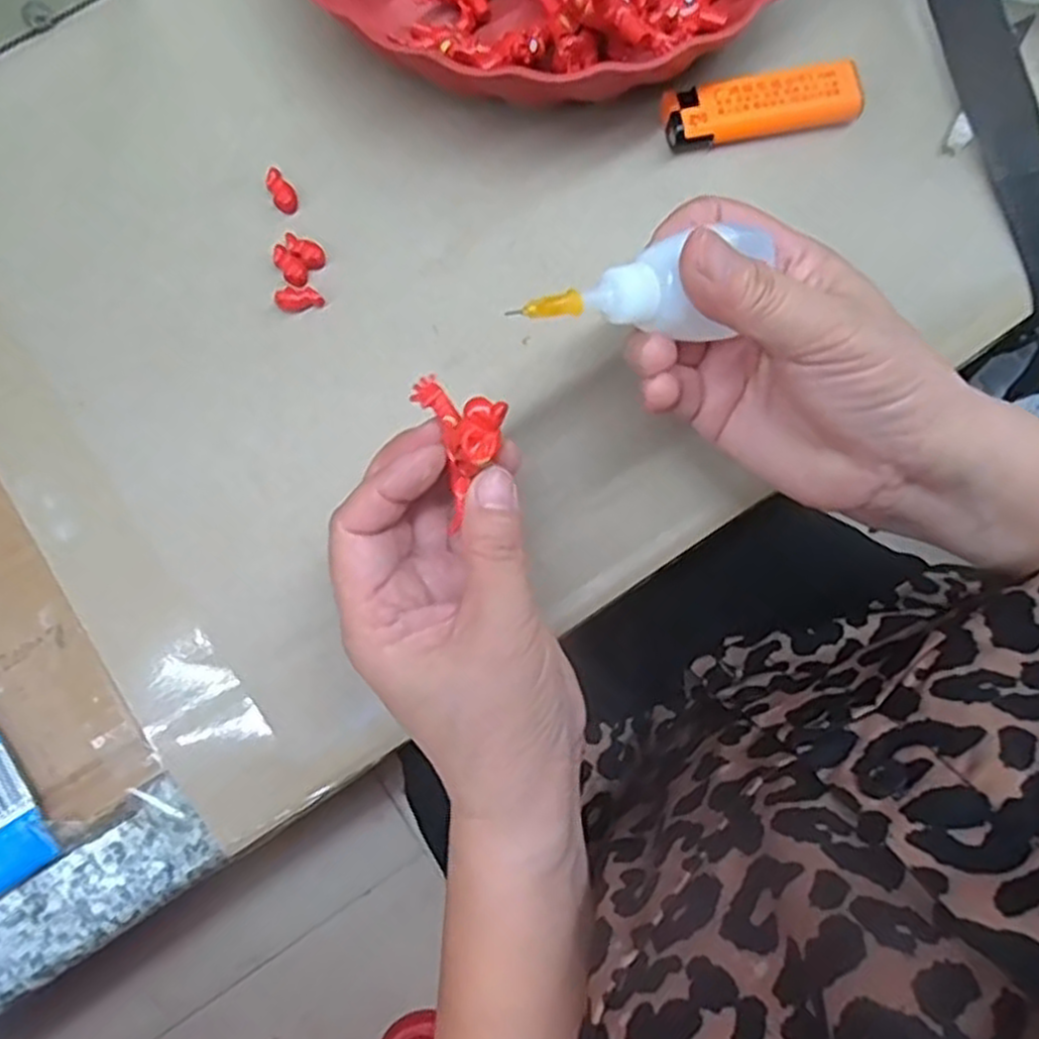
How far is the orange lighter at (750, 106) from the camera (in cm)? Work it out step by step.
Edge pixels: (662, 122), (861, 87)
True span ≈ 8.4 cm
Apparent span = √((861 - 662)² + (122 - 87)²) = 202 px
Focal length ≈ 780 px
Distance from the camera = focal length · true span / apparent span = 780 · 8.4 / 202 = 32.4 cm
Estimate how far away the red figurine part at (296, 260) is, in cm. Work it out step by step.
Edge pixels: (285, 233), (321, 269)
True span ≈ 2.1 cm
Apparent span = √((321 - 285)² + (269 - 233)²) = 51 px
Distance from the camera = focal length · true span / apparent span = 780 · 2.1 / 51 = 32.1 cm
